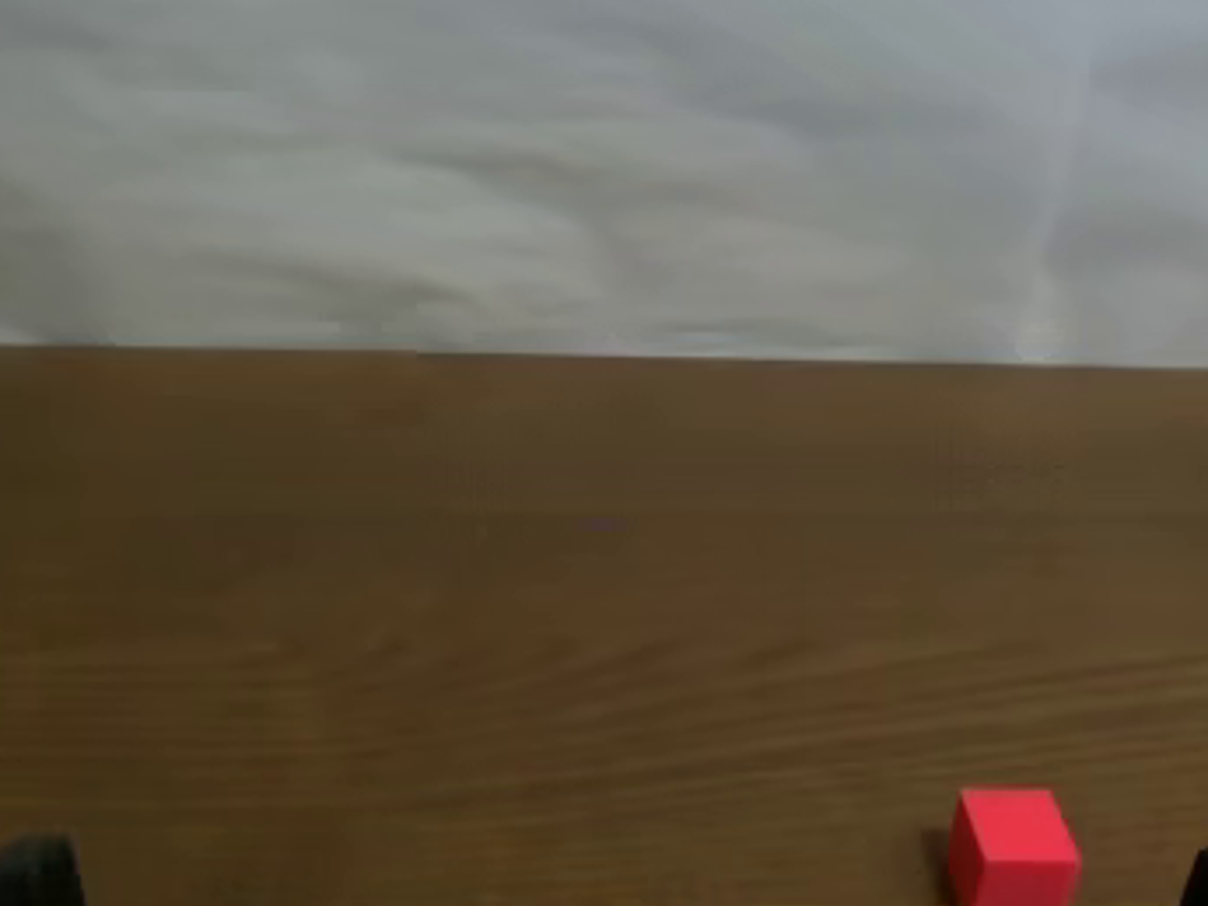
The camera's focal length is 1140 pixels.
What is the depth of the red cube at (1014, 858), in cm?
28.9
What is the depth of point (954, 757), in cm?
36.8
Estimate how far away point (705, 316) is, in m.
0.644
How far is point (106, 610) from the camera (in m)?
0.420
